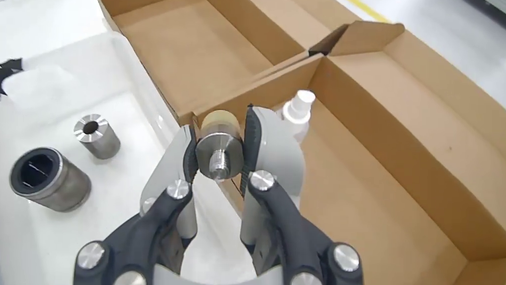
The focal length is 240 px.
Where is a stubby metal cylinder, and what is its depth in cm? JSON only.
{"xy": [41, 168], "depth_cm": 24.9}
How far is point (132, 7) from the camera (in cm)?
45.4
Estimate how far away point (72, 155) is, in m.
0.307
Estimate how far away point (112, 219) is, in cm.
27.1
